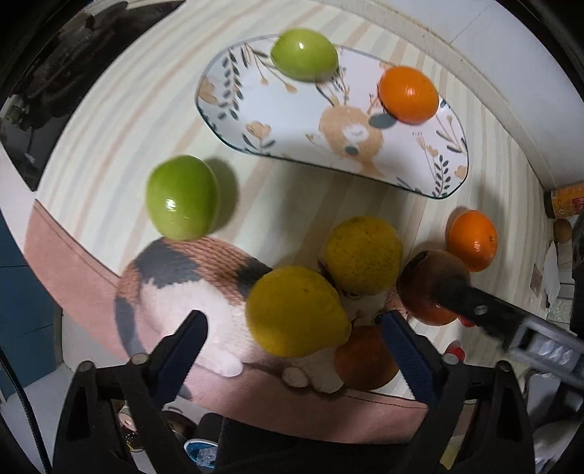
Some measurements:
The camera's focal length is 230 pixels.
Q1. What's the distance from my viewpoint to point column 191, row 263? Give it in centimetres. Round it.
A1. Roughly 17 centimetres.

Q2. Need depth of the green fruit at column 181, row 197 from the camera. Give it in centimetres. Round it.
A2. The green fruit at column 181, row 197 sits about 12 centimetres away.

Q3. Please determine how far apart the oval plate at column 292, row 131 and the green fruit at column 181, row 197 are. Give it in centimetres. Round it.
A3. 11 centimetres

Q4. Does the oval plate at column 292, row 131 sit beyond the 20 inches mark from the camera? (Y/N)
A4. N

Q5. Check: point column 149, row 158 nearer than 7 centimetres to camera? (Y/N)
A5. N

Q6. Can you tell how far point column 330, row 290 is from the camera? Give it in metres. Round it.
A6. 0.13 metres, roughly.

